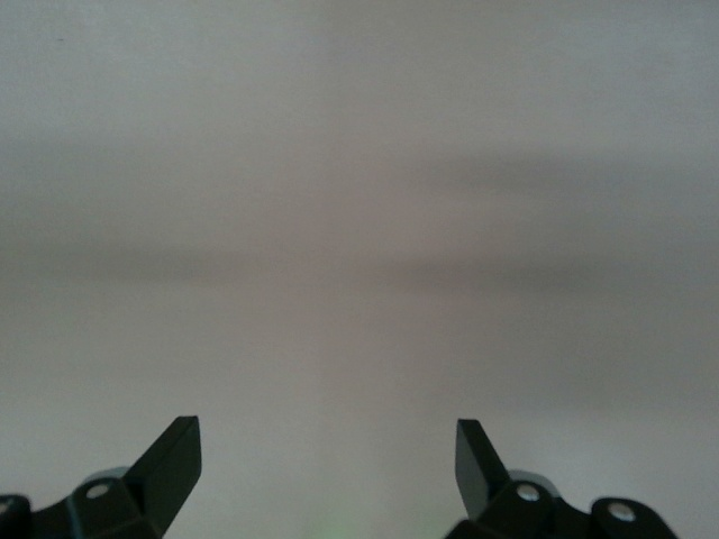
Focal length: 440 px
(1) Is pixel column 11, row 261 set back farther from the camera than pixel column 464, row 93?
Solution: yes
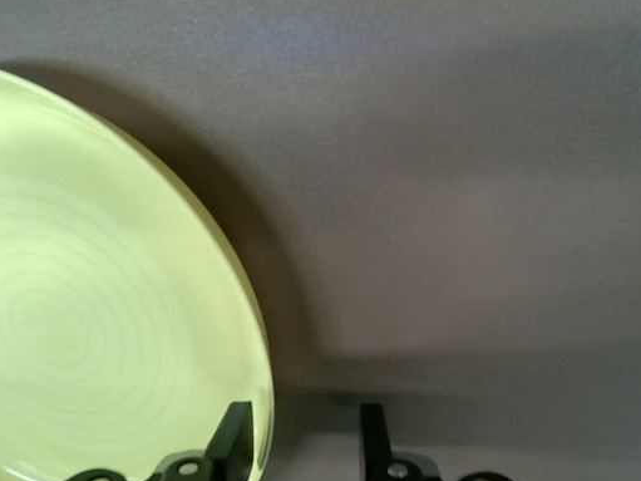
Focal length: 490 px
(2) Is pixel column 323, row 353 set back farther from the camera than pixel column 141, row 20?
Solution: yes
